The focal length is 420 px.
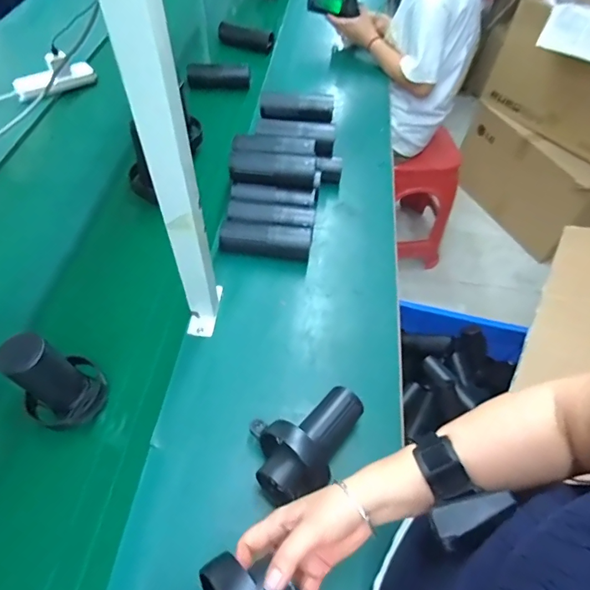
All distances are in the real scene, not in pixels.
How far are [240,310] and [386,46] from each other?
37.84 inches

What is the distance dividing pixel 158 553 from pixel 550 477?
18.13 inches

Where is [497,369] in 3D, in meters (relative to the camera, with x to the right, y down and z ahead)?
(0.545, 0.201, 1.127)

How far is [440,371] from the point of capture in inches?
42.01

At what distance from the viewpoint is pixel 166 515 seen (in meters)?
0.554

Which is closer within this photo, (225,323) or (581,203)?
(225,323)

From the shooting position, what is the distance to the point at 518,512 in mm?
337

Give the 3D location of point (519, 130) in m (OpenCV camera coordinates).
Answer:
(0.920, -0.677, 1.716)

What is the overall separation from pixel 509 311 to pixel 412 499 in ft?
5.296

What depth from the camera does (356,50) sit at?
4.395 ft

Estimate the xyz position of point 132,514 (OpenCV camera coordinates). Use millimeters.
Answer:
(-208, 283, 538)

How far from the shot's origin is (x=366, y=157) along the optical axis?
3.071 ft

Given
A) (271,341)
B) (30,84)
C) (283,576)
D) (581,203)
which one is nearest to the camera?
(283,576)

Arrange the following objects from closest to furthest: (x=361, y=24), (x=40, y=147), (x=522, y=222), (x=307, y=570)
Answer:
1. (x=307, y=570)
2. (x=40, y=147)
3. (x=361, y=24)
4. (x=522, y=222)

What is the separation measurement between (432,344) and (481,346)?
15.1 cm

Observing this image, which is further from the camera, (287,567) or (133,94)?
(133,94)

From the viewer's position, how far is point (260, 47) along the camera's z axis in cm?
126.3

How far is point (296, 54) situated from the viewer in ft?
4.642

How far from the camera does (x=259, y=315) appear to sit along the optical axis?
70.0cm

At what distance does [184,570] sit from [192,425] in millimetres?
179

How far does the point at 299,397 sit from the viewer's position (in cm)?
64.0

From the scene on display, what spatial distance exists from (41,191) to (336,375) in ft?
2.494

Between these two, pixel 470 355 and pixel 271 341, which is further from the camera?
pixel 470 355
